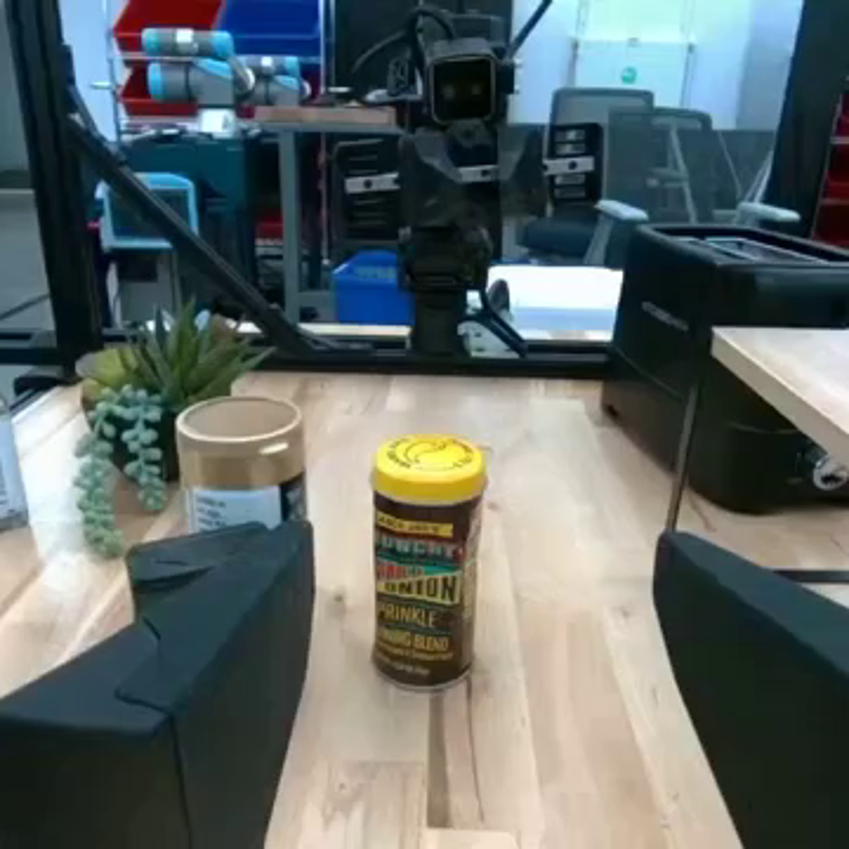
Guess the length of the yellow-lidded jar at <428, 468>. Answer in mm. Roughly is fine. Just the number.
115

Does the yellow-lidded jar at <428, 468> surpass 70mm in width?
No.

camera to the yellow-lidded jar at <428, 468> distance pls
Answer in mm. Roughly is fine. Just the number.
315

